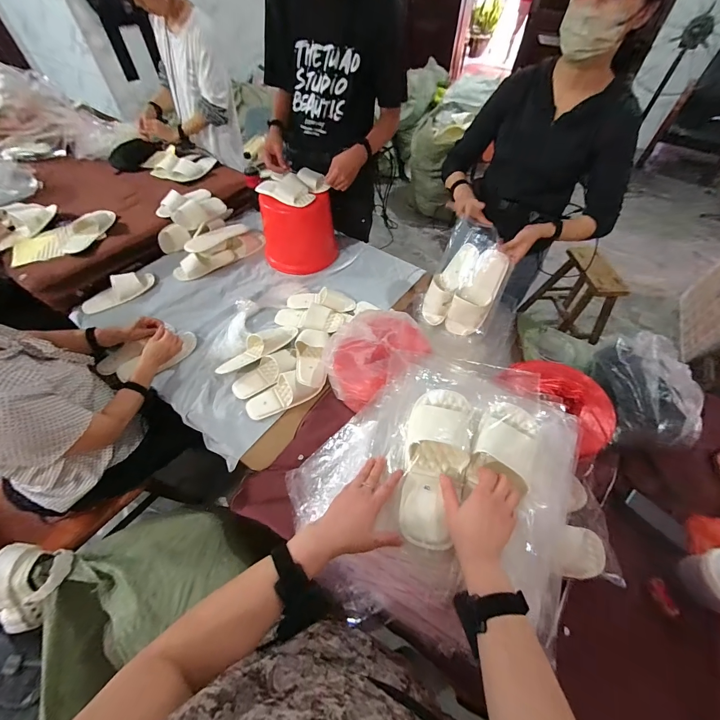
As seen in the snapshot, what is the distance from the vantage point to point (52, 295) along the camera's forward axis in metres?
1.146

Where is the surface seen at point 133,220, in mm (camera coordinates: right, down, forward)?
(-976, -602, 1384)

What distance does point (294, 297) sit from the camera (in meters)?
1.241

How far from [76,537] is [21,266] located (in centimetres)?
96.2

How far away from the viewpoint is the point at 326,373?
1.008m

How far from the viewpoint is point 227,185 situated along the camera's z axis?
1571mm

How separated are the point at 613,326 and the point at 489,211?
74.12 inches

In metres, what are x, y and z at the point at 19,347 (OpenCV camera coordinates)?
(-0.814, -0.031, 0.769)

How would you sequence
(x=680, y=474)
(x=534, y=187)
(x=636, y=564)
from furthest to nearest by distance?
(x=534, y=187) > (x=680, y=474) > (x=636, y=564)

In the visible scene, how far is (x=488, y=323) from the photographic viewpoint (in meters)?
1.090

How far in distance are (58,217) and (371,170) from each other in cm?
137.7

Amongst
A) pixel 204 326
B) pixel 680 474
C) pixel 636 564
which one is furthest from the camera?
pixel 204 326

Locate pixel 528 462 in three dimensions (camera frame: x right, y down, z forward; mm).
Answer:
(297, 180, 566)

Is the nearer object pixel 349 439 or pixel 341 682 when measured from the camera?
pixel 341 682

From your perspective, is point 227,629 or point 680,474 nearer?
point 227,629

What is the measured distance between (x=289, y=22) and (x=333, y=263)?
807 millimetres

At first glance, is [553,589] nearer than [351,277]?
Yes

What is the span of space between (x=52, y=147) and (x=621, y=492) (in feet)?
9.517

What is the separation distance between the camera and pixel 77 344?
102.8 cm

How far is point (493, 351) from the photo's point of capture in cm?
105.2

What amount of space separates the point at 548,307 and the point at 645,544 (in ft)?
6.113

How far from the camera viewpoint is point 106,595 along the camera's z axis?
70.3 cm

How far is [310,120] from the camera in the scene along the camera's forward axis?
47.06 inches
